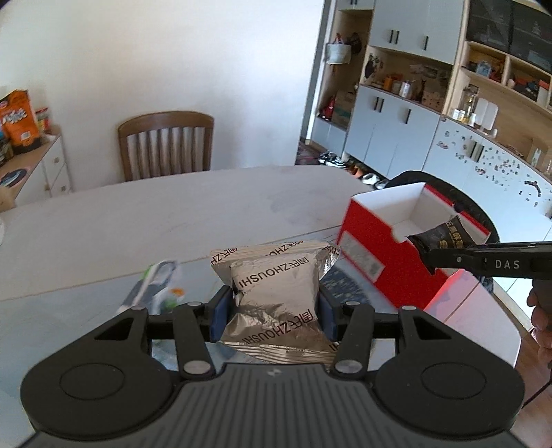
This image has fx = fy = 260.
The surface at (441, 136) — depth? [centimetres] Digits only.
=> 170.3
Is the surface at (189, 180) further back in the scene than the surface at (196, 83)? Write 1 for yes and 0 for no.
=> 0
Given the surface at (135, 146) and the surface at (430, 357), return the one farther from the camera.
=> surface at (135, 146)
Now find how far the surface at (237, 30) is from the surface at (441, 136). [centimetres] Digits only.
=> 174.1
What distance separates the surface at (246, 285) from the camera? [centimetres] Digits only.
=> 13.7
